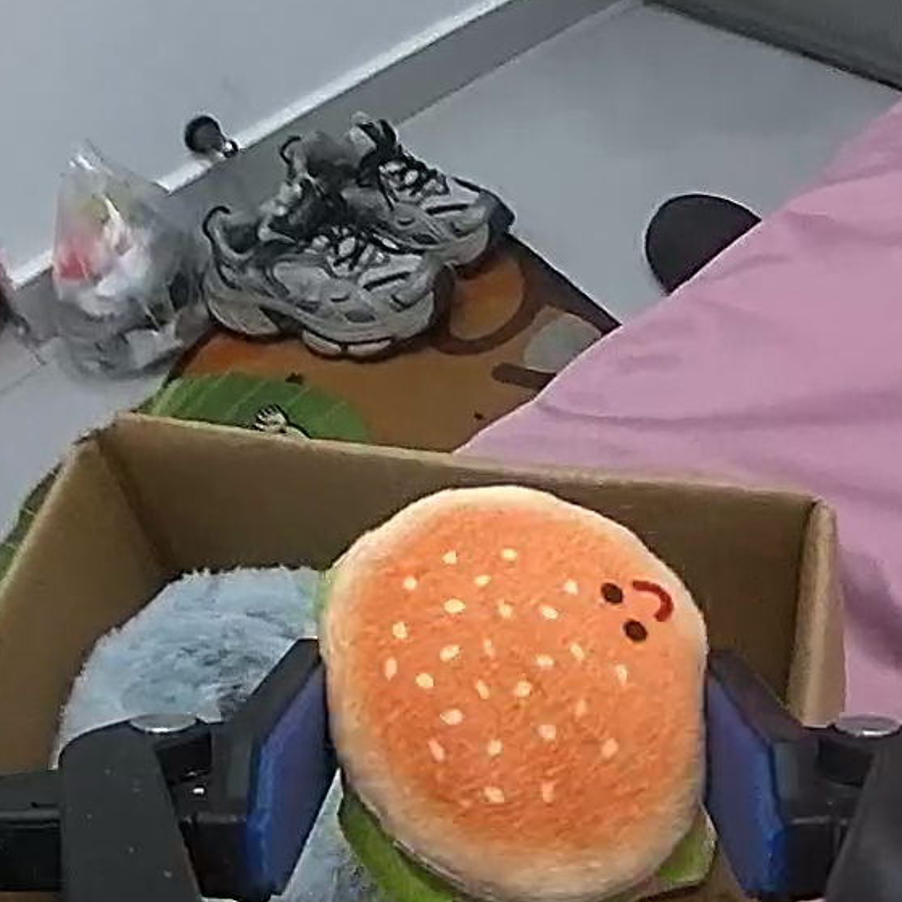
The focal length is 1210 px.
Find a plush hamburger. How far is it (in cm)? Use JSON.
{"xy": [509, 646], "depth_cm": 12.2}
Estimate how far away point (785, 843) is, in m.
0.094
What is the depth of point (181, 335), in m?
1.160
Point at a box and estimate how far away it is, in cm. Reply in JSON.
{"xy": [152, 501], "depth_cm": 25.7}
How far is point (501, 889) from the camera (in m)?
0.113
